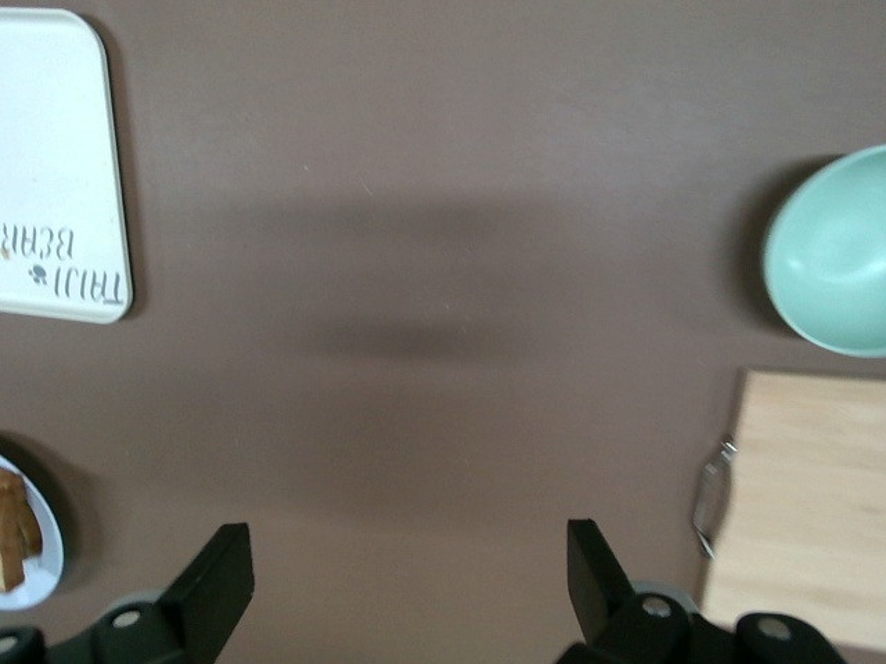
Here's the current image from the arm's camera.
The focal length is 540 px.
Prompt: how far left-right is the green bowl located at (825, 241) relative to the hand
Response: The lateral shift required before the jaws line up with the green bowl located at (825, 241) is 28.1 cm to the right.

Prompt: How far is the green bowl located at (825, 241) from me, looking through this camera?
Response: In camera coordinates, the green bowl located at (825, 241) has a depth of 37.4 cm.

